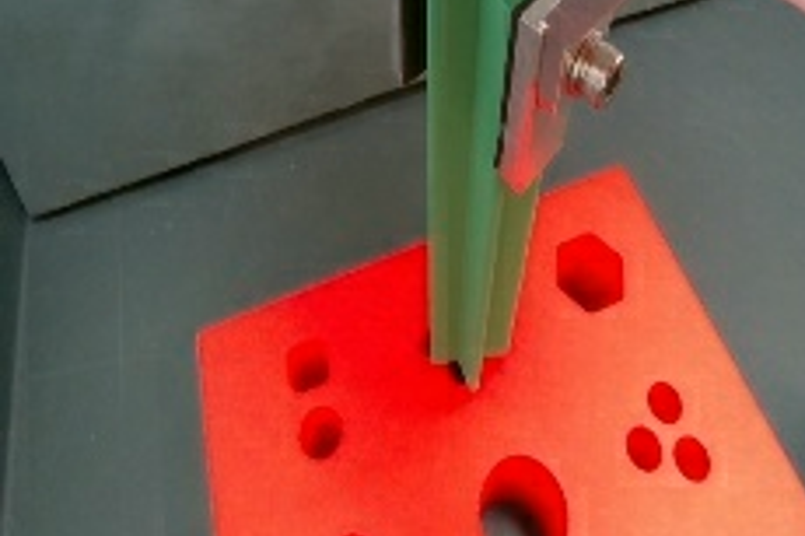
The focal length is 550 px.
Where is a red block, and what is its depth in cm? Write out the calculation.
Position in the image: (663, 502)
Opposite edges: (204, 413), (761, 413)
Apparent size = 761 − 204 = 557 px
Real size ≈ 24.4 cm
Distance = focal length × real size / apparent size = 550 × 24.4 / 557 = 24.1 cm
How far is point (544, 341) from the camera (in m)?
0.255
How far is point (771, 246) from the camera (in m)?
0.343
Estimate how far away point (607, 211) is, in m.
0.290
